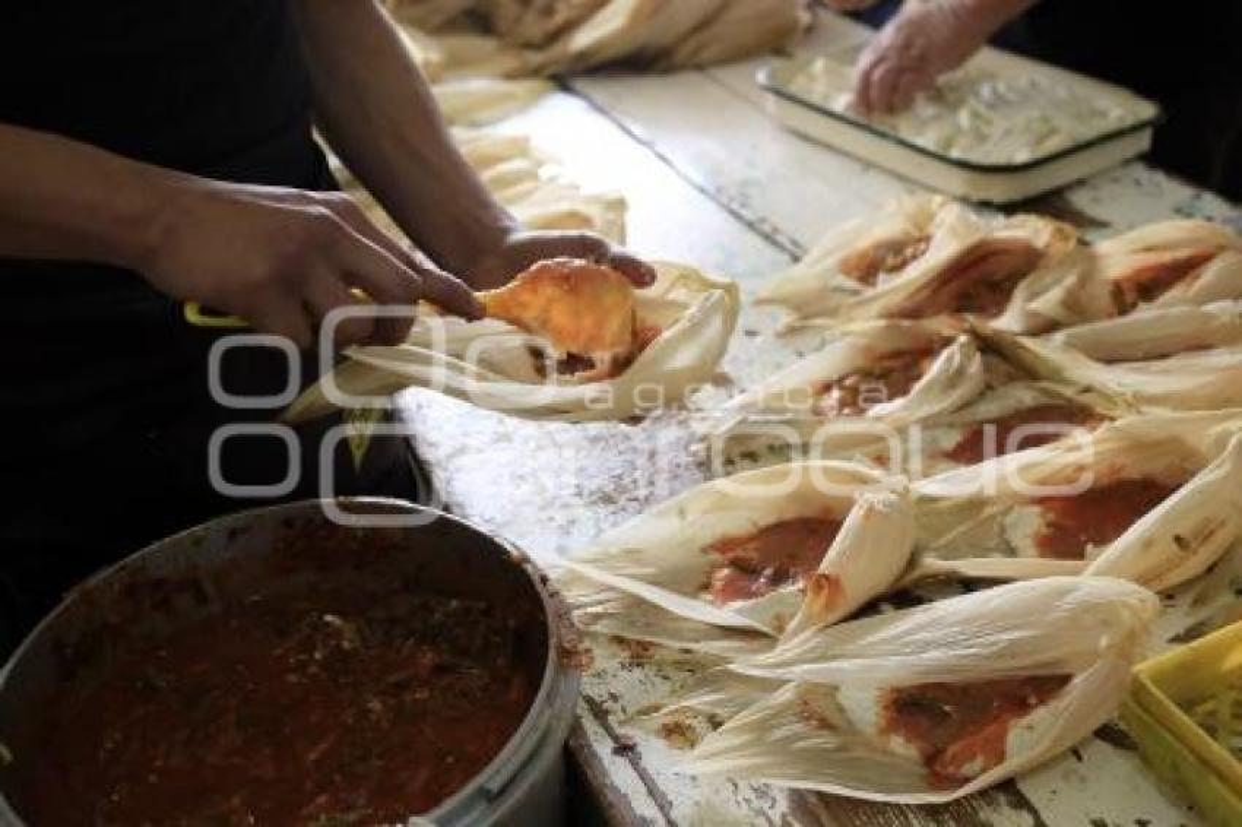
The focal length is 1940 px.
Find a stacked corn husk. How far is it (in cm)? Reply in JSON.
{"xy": [517, 358], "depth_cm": 98.9}
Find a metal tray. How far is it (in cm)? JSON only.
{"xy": [944, 164], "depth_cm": 132.4}
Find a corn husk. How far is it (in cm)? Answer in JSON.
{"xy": [931, 652], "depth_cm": 87.0}
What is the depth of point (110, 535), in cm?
101.6
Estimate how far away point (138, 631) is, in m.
0.902
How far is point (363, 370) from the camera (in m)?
0.962
